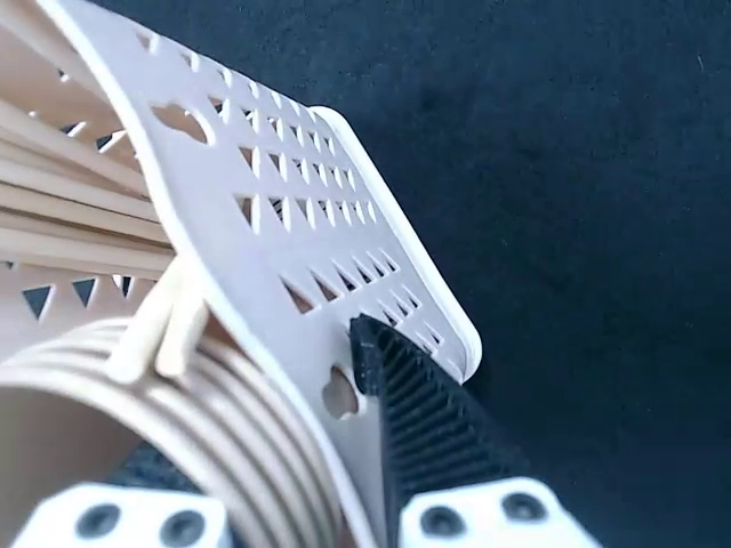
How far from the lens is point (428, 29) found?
0.22 m

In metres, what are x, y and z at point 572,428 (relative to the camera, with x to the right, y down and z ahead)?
(0.091, 0.069, 0.222)

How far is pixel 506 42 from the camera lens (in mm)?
219

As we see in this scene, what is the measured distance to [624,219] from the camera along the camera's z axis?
21.6 cm

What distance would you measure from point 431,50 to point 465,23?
1.8cm

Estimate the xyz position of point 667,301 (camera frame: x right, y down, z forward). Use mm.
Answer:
(127, 14, 215)

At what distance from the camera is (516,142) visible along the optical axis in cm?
22.0

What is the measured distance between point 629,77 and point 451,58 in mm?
72

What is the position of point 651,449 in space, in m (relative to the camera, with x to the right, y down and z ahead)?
(0.123, 0.076, 0.219)

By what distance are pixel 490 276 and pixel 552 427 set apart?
70 millimetres

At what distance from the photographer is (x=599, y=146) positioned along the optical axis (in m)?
0.21

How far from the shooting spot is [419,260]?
22.7 cm

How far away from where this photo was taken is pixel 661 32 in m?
0.21

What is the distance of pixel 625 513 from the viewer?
8.71 inches

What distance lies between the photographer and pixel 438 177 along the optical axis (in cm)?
22.5

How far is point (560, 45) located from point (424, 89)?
0.06m

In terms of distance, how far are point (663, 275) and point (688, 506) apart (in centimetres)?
9.9

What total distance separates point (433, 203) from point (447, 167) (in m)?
0.02
